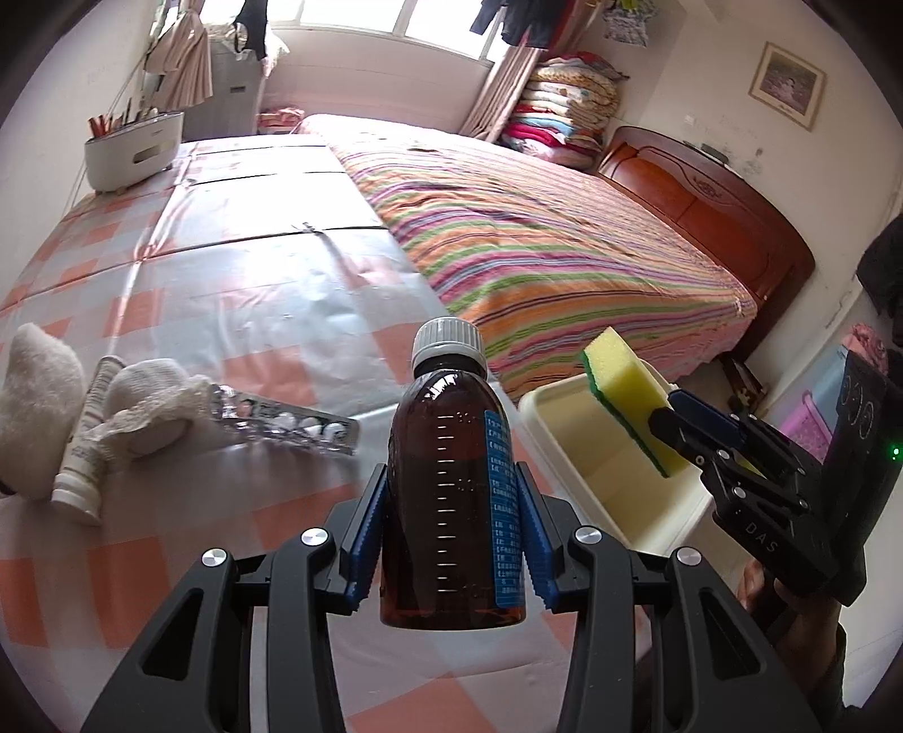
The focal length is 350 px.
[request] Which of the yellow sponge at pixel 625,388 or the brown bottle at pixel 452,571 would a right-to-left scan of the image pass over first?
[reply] The yellow sponge
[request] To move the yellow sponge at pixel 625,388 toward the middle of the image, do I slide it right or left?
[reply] Left
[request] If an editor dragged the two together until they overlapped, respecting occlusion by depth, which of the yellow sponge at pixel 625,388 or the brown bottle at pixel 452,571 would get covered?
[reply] The yellow sponge
